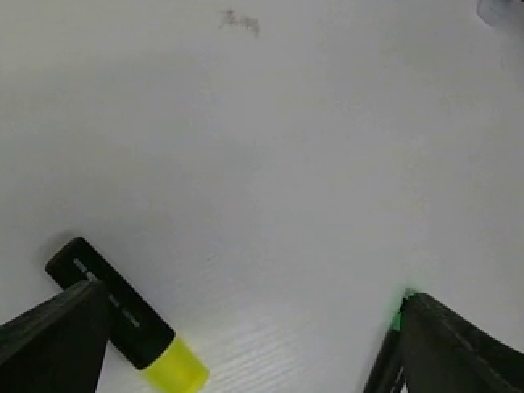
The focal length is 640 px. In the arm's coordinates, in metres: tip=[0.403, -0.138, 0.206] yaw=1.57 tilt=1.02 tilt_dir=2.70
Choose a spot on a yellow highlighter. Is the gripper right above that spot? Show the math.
Yellow highlighter: at (141, 332)
Spot straight below the gripper: (39, 261)
Gap right in the picture ≈ 0.047 m
Gap up in the picture ≈ -0.036 m
Picture right, in the arm's axes = (cos(yaw), sin(yaw)) = (cos(1.57), sin(1.57)) = (0.001, 1.000)
Picture up, in the arm's axes = (-sin(yaw), cos(yaw)) = (-1.000, 0.001)
Move = gap right × picture right + gap up × picture up = 0.047 × (0.001, 1.000) + (-0.036) × (-1.000, 0.001) = (0.036, 0.047) m
New position = tip + move = (0.403, -0.138) + (0.036, 0.047) = (0.439, -0.091) m
Distance to move = √(0.036² + 0.047²) = 0.059 m
Lined up (within 0.02 m)? 0.059 ≥ 0.02, so no
